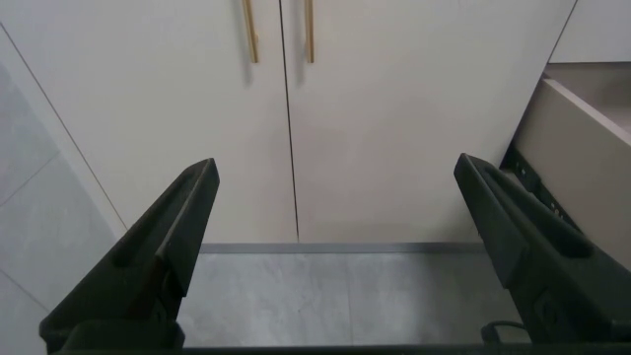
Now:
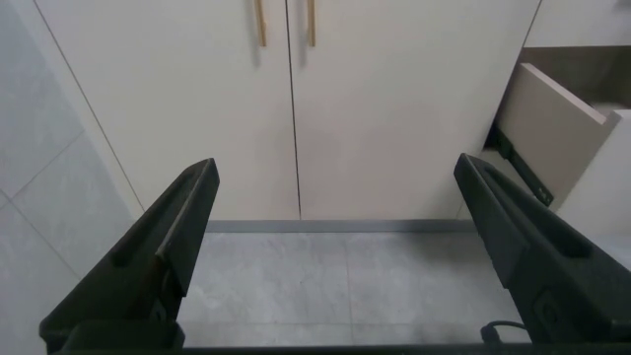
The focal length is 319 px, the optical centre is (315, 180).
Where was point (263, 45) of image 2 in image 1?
[255, 60]
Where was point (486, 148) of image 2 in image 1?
[502, 168]
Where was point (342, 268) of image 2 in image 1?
[344, 294]
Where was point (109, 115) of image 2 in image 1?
[85, 135]
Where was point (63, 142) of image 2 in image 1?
[32, 167]
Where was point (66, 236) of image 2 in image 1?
[36, 271]
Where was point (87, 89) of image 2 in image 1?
[58, 107]
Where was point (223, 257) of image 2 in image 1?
[215, 282]
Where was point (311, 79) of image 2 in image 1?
[309, 96]
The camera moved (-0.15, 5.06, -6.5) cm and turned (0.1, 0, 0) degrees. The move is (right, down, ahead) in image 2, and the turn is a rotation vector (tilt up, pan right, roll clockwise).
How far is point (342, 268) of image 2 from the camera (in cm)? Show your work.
Match in image 1: (344, 294)
Lens distortion: small
Corrected for the turn = (344, 294) rotated by (-0.1, 0, 0) degrees = (344, 295)
Parallax in y = 295 - 268 = 27 px
Pixels from centre = 295 - 180 = 115 px
Depth = (focal length · move down - pixels from centre · move ahead) / parallax = (319 · 5.06 - 115 · (-6.5)) / 27 = (1614.14 - (-747.5)) / 27 = 2361.64 / 27 = 87.5 cm
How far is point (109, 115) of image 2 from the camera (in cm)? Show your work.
Match in image 1: (85, 135)
Lens distortion: small
Corrected for the turn = (85, 135) rotated by (-0.1, 0, 0) degrees = (85, 136)
Parallax in x = 85 - 109 = -24 px
Pixels from centre = 85 - 315 = -230 px
Depth = (focal length · move right - pixels from centre · move ahead) / parallax = (319 · (-0.15) - (-230) · (-6.5)) / (-24) = (-47.85 - 1495) / (-24) = -1542.85 / (-24) = 64.3 cm
